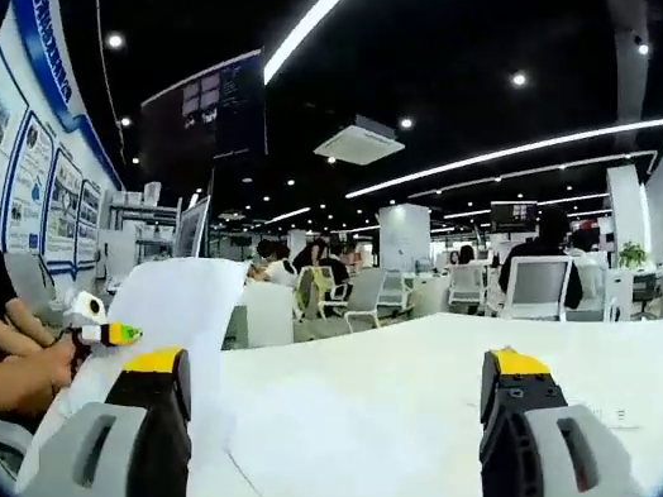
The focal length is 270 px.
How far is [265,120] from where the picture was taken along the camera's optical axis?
696mm

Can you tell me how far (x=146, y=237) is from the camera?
3.959 metres

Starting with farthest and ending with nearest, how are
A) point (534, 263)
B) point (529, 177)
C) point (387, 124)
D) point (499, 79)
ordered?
1. point (529, 177)
2. point (387, 124)
3. point (499, 79)
4. point (534, 263)

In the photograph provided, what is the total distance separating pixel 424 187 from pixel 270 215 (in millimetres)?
3414

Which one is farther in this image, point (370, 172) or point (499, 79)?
point (370, 172)

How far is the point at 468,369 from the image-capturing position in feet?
1.390

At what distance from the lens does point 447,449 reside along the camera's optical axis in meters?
0.211

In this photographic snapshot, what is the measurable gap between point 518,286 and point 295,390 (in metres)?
1.460

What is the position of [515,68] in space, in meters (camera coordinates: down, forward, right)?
(-1.941, 1.881, 2.024)

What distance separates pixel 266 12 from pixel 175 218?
156.73 inches

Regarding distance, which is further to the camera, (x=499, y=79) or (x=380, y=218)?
(x=380, y=218)

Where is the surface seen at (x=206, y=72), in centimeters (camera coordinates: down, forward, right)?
(-58.5, 68.0, -42.5)

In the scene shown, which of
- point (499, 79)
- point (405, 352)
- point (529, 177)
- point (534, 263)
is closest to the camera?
point (405, 352)

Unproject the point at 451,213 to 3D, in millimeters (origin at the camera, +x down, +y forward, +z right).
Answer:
(-813, 5790, 2815)

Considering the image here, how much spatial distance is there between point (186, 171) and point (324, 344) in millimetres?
716

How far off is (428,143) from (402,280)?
2252mm

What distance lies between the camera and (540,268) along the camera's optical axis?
1202 millimetres

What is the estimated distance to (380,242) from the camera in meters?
5.722

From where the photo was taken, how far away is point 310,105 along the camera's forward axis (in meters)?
3.081

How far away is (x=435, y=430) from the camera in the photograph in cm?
25.4

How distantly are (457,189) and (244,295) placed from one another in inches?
202.26

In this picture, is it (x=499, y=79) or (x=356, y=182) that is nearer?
(x=499, y=79)

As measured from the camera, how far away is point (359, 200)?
18.663ft
